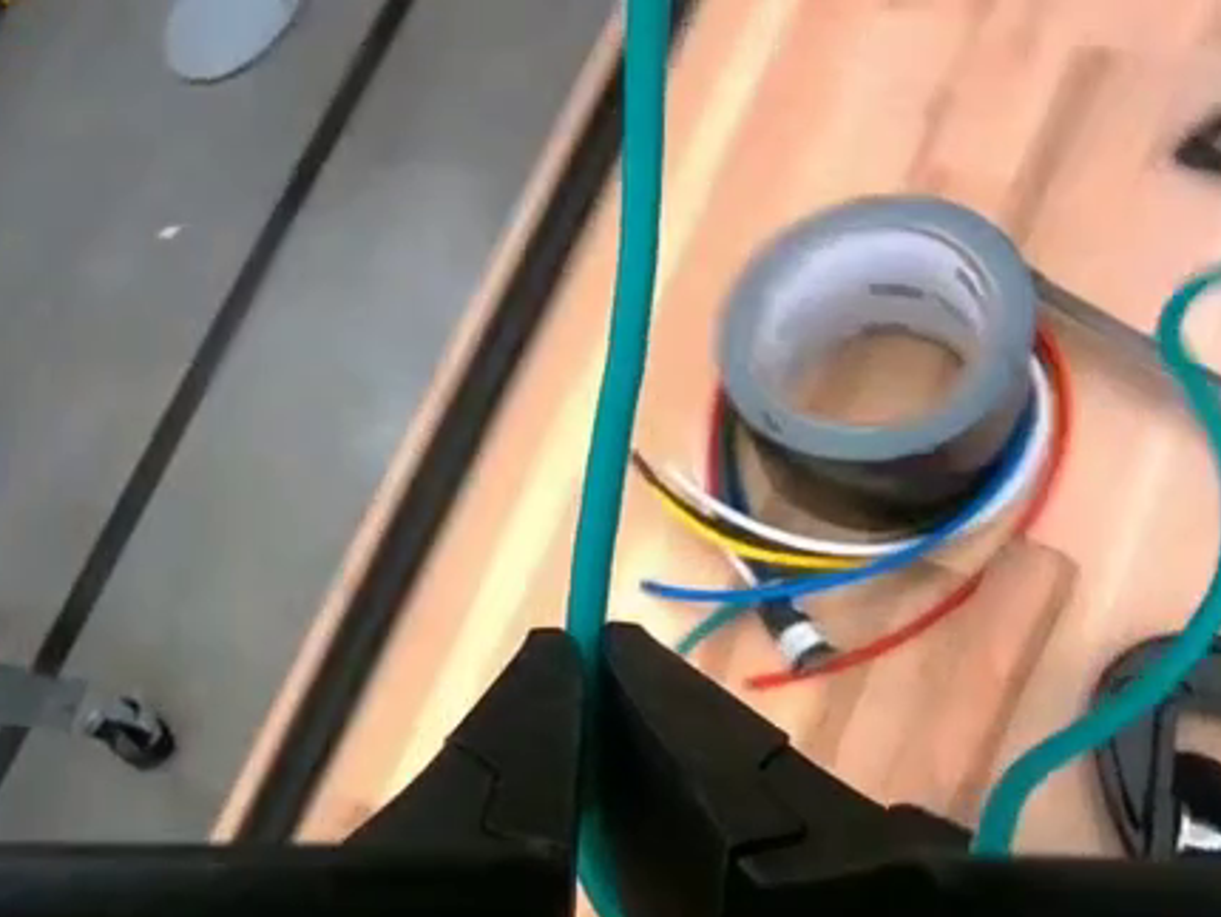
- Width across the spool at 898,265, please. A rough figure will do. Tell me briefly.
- Width-wise, the spool at 898,265 comes in at 100 mm.
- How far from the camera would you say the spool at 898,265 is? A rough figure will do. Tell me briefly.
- The spool at 898,265 has a depth from the camera of 340 mm.
